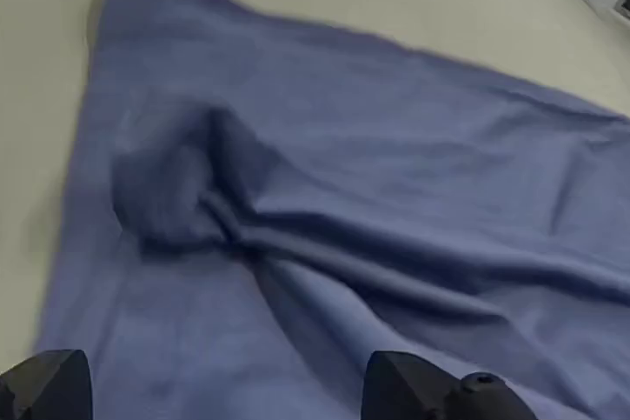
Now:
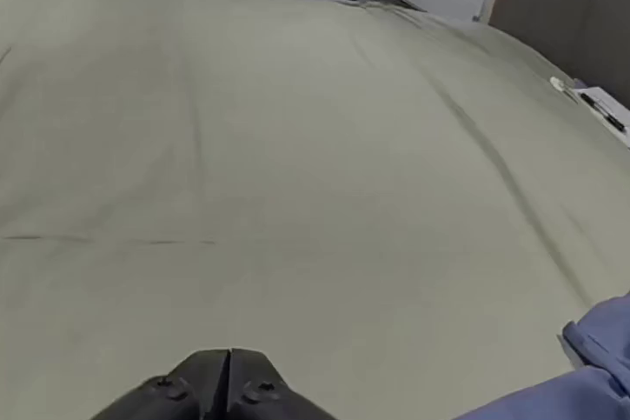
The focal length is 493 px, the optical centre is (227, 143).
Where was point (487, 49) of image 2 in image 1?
out of view
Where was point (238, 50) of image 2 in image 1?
out of view
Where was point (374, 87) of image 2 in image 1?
[591, 78]
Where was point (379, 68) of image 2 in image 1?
[586, 55]
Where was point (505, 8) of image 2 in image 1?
out of view
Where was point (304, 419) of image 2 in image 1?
on the gripper
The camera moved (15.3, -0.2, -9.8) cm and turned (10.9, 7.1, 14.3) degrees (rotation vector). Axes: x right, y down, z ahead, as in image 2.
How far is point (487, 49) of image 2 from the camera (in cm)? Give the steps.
Same point in image 1: out of view, so can't triangulate
Depth ≈ 96.0 cm
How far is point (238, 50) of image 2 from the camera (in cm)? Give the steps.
Same point in image 1: out of view, so can't triangulate
Depth ≈ 68.3 cm
